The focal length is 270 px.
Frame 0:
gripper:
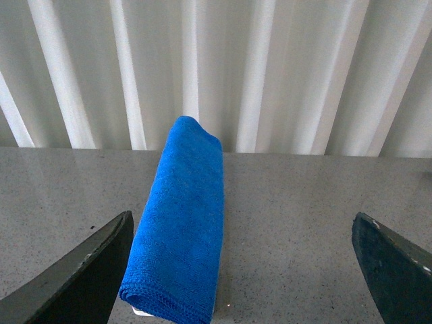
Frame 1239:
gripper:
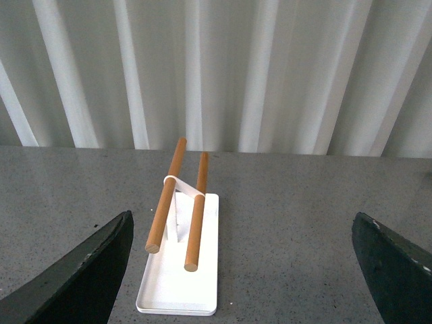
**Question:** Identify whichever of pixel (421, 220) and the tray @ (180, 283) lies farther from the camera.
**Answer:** pixel (421, 220)

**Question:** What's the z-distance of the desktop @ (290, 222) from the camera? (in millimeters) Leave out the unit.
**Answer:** 491

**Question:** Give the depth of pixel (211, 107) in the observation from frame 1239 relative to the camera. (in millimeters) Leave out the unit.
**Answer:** 638

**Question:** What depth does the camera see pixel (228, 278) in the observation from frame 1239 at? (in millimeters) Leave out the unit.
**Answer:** 386

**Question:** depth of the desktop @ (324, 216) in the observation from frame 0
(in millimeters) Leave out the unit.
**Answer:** 509

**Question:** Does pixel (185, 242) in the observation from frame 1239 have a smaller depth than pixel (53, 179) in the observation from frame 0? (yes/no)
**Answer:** yes

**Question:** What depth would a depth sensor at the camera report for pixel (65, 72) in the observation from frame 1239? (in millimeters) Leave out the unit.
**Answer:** 583

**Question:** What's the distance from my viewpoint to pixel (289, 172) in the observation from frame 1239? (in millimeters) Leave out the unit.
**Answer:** 645

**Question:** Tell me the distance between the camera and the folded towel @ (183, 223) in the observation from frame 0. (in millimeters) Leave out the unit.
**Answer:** 320

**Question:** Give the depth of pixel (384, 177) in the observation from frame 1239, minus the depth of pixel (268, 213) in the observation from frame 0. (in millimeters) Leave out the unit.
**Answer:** 138

